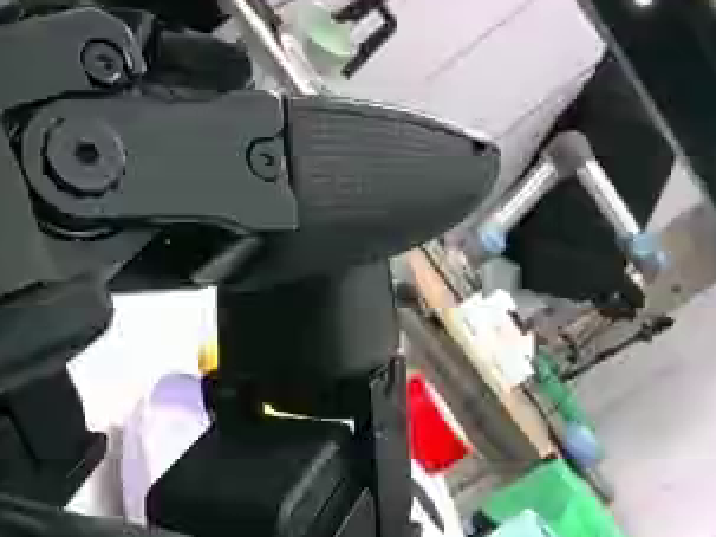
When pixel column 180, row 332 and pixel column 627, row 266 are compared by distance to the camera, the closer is pixel column 180, row 332.
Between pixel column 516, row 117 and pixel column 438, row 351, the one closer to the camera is pixel column 438, row 351.
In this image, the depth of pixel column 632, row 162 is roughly 2.32 metres.
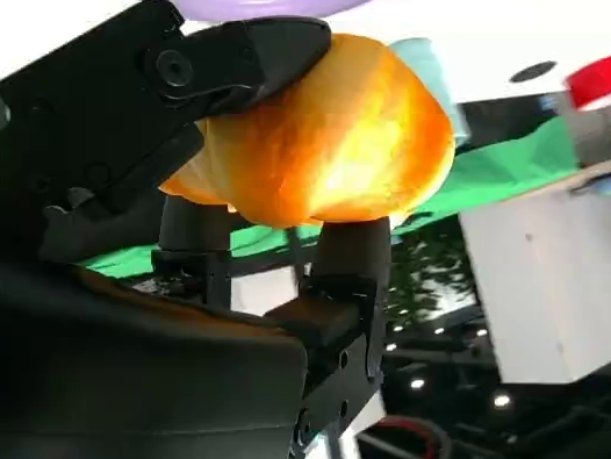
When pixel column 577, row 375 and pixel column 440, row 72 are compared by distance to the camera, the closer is pixel column 440, row 72.
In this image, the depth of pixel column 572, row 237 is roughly 2.12 metres.
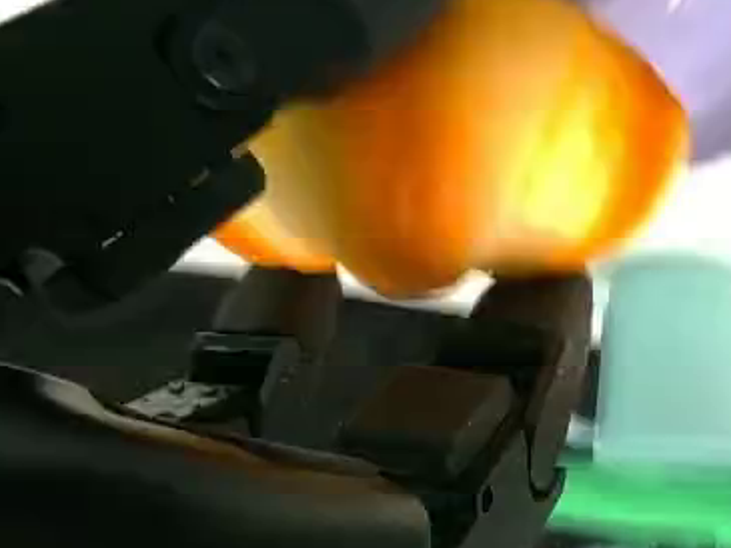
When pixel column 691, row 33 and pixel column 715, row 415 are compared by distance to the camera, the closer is pixel column 691, row 33.
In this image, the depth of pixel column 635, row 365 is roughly 0.35 metres.
